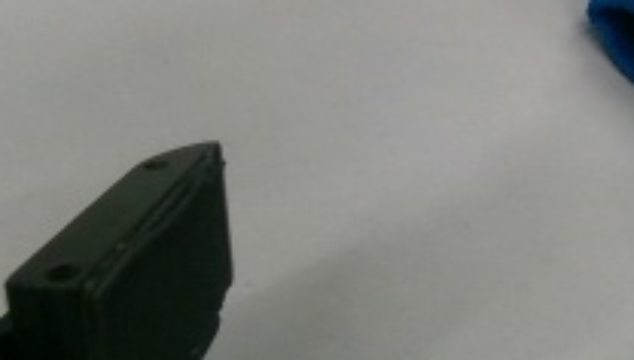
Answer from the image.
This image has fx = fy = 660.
<question>Estimate depth: the spot at pixel (446, 175). Report lengths in cm. Round it. Digits only.</question>
<answer>15</answer>
<question>In terms of depth, which comes first from the camera: the spot at pixel (559, 108) or the spot at pixel (175, 163)?</question>
<answer>spot at pixel (175, 163)</answer>
<question>Tell me if the spot at pixel (281, 239) is beyond 19 centimetres from the camera. (Y/N)</question>
<answer>N</answer>
<question>Compute the depth of the spot at pixel (528, 132) in camera coordinates. Report lengths in cm. Round it. Digits only.</question>
<answer>15</answer>
<question>In this picture, how far from the camera is the spot at pixel (184, 190) (cm)? Round it. Digits only.</question>
<answer>9</answer>
